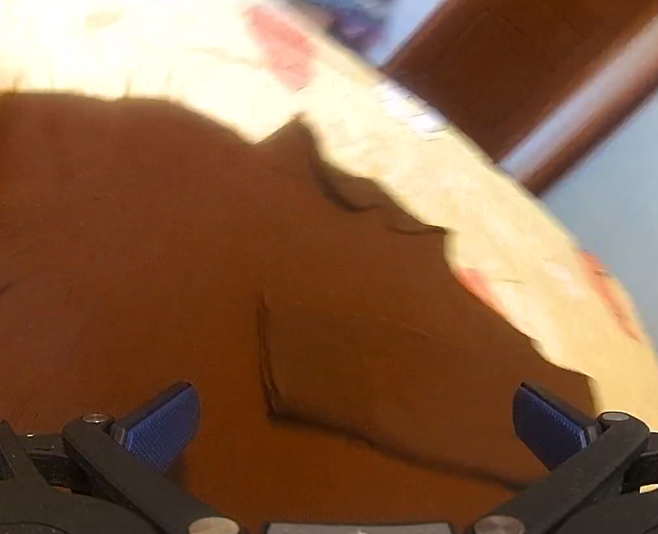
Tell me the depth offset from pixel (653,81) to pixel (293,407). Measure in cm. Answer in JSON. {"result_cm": -96.4}
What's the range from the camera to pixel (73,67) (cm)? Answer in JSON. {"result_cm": 25.0}
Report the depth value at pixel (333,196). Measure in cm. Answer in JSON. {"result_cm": 33.5}
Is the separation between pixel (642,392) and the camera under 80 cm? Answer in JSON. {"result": true}
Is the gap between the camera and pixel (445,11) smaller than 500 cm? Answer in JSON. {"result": true}
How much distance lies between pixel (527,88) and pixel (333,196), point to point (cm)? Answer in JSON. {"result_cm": 244.7}
